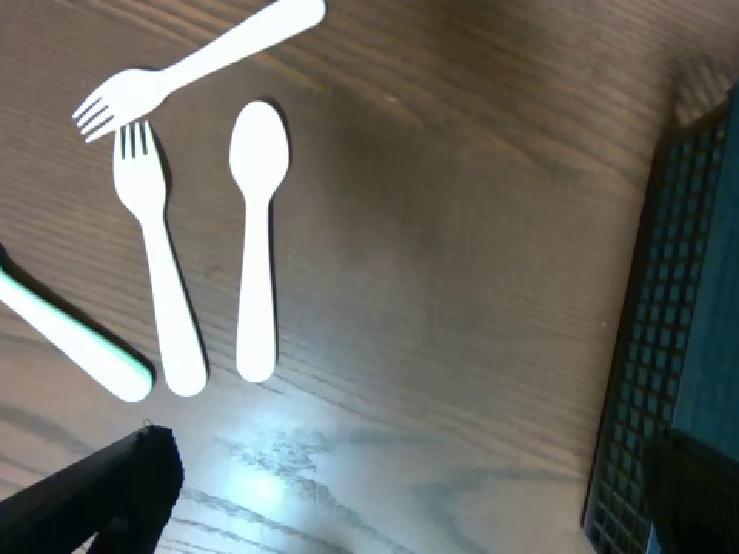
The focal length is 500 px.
1. how far do I still have to push forward to be even with the white plastic fork located at (140, 179)
Report lengths in cm.
About 21.2 cm.
2. How far is it from the fingertips to the white utensil located at (130, 94) in cm?
About 28.6 cm.
3. If the gripper were to line up with the white spoon handle located at (256, 305), would it shift left or right?
Left.
